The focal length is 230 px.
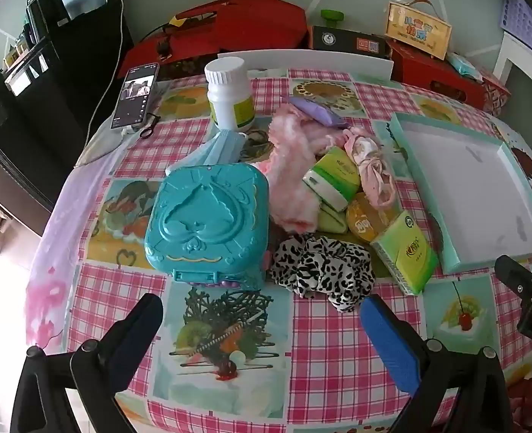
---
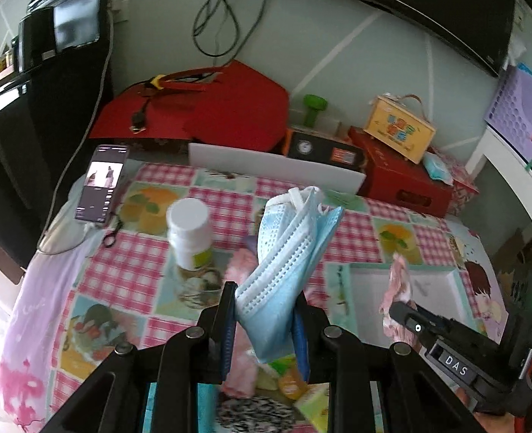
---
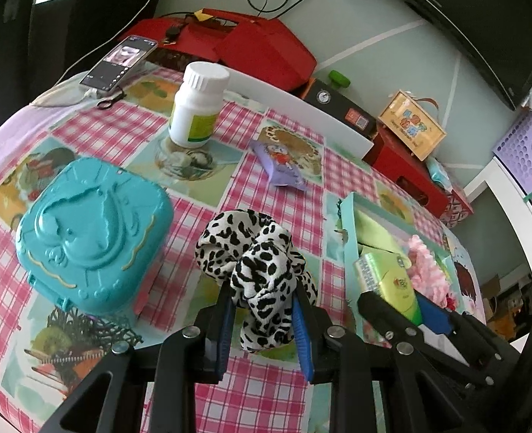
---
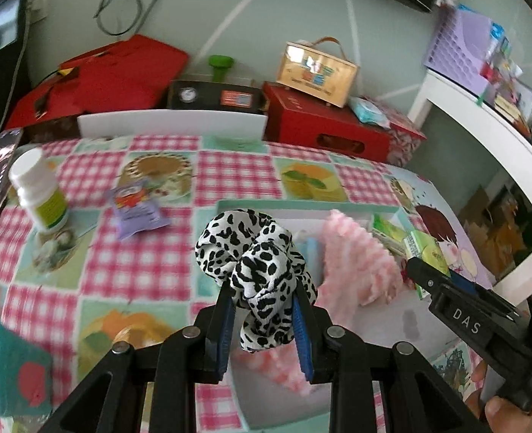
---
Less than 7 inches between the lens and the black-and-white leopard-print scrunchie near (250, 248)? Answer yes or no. yes
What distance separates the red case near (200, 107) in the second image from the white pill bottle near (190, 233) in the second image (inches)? 12.2 inches
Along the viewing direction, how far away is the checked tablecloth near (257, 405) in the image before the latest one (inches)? 5.3 inches
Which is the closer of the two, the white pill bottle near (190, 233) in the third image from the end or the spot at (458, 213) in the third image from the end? the white pill bottle near (190, 233) in the third image from the end
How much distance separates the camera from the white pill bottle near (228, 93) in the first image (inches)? 9.9 inches
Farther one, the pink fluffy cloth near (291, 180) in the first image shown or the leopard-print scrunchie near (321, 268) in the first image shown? the pink fluffy cloth
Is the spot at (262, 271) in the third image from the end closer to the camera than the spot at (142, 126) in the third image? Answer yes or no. yes
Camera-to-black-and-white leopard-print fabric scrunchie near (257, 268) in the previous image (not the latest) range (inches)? 3.9 inches
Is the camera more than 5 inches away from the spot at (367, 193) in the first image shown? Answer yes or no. yes
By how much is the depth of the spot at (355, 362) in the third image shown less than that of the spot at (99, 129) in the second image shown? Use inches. 16.1 inches
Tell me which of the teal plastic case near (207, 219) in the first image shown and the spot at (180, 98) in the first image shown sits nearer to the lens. the teal plastic case near (207, 219) in the first image shown
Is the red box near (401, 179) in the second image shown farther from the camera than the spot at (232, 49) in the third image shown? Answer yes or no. yes
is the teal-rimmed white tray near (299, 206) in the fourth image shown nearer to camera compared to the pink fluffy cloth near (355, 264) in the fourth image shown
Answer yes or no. no
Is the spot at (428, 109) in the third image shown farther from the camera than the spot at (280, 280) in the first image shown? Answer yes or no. yes
